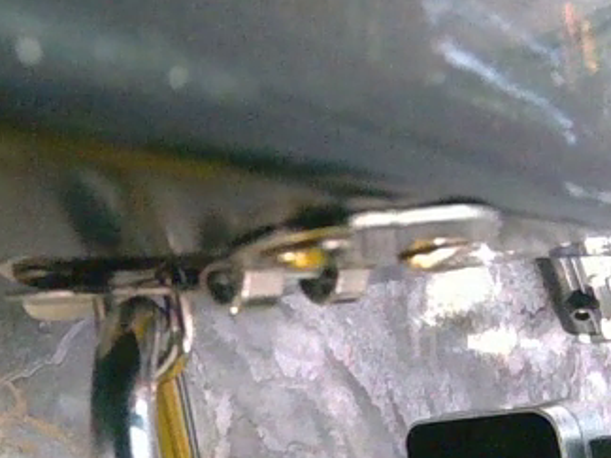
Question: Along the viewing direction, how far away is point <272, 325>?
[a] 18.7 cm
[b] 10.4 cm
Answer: a

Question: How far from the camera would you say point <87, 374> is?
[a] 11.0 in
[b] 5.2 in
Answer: b

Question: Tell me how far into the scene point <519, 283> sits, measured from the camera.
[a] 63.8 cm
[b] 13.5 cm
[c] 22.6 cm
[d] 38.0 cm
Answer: d

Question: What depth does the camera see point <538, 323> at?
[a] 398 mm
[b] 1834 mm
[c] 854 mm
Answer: a

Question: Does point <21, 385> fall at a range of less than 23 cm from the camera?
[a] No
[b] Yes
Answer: b

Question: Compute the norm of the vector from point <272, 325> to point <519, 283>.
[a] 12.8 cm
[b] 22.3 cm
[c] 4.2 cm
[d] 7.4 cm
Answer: b

